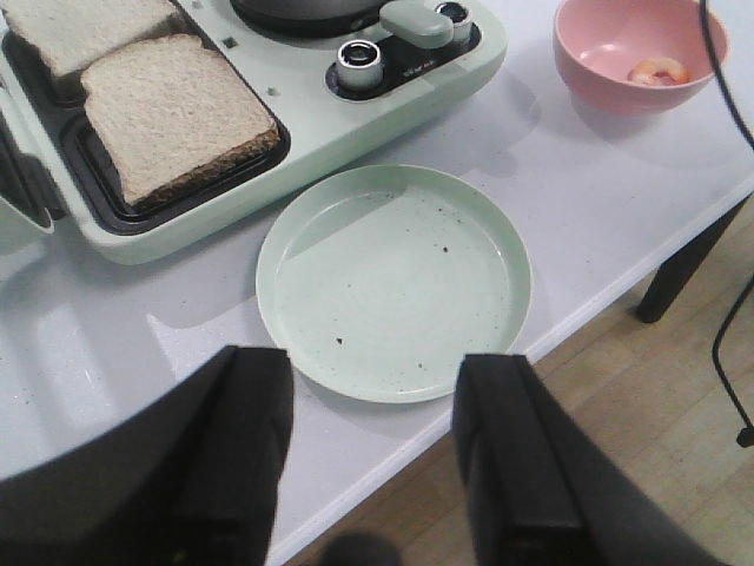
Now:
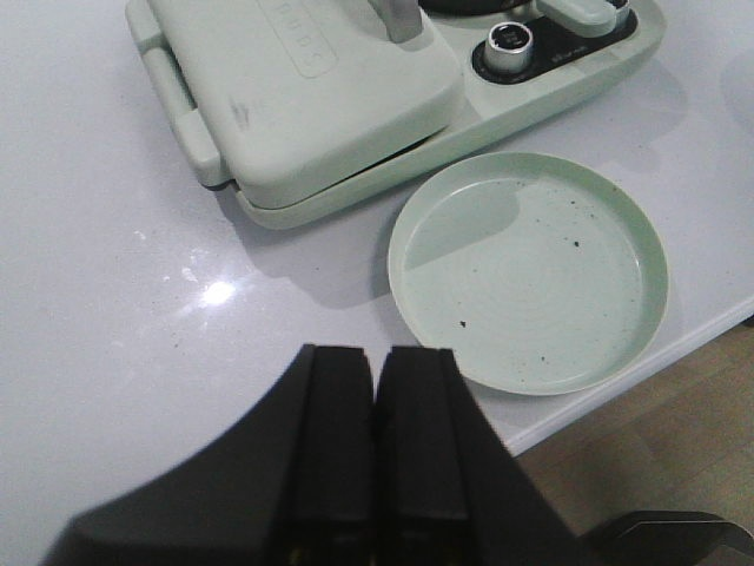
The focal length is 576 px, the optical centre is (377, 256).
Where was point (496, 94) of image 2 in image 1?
[352, 111]
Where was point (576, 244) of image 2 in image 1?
[445, 250]
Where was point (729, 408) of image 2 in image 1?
[641, 403]
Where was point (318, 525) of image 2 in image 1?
on the gripper
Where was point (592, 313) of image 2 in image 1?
[464, 314]
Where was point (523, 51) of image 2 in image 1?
[373, 67]
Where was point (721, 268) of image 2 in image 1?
[582, 258]
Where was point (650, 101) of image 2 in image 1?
[505, 110]
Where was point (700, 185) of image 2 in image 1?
[556, 183]
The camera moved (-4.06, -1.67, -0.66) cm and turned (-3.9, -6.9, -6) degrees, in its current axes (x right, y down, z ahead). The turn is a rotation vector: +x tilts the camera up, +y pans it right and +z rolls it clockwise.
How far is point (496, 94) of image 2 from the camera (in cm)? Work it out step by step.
In image 1: (352, 111)
Lens distortion: small
Corrected for the turn = (352, 111) rotated by (3.9, 6.9, 6) degrees = (439, 70)
Parallax in x = 439 - 496 = -57 px
Pixels from centre = 439 - 377 = 62 px
Depth = (focal length * move right - pixels from centre * move ahead) / parallax = (576 * (-4.06) - 62 * (-0.66)) / (-57) = (-2338.56 - (-40.92)) / (-57) = -2297.64 / (-57) = 40.3 cm
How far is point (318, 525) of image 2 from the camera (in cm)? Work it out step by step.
In image 1: it moves with the camera, so can't triangulate
Depth by eye: about 7.2 cm
